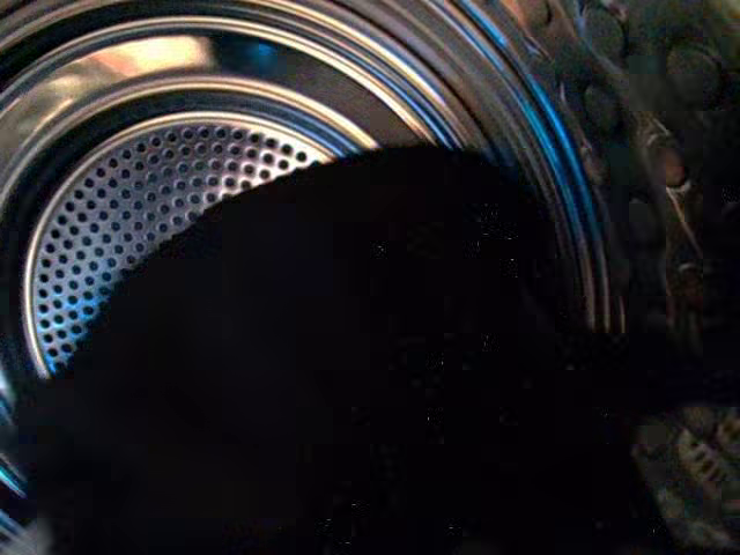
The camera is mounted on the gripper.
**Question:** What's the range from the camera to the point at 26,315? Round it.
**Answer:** The distance between the camera and the point at 26,315 comes out to 14 inches.

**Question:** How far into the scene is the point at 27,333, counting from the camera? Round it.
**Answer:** The point at 27,333 lies at roughly 14 inches from the camera.

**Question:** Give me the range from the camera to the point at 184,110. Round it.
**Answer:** Looking through the camera, the point at 184,110 is about 15 inches away.

